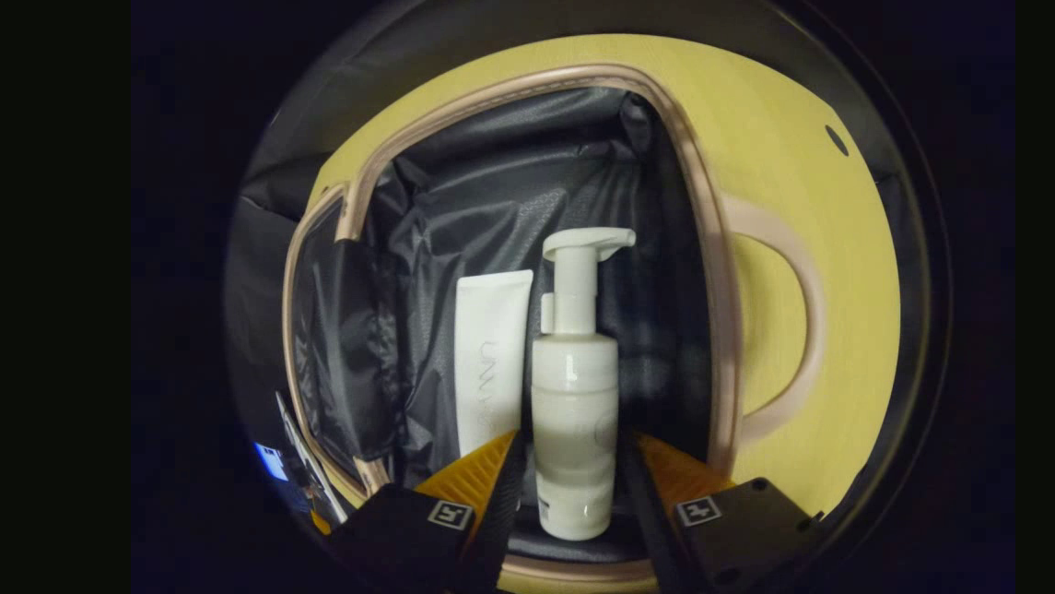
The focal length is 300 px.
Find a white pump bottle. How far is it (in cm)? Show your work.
Location: (574, 409)
Edge pixels: (530, 378), (618, 386)
Apparent size = √((618 − 530)² + (386 − 378)²) = 88 px
Physical size ≈ 3.5 cm
Depth = focal length × physical size ÷ apparent size = 300 × 3.5 ÷ 88 = 11.9 cm
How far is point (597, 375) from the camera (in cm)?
11.5
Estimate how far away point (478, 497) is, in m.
0.08
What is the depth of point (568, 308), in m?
0.12
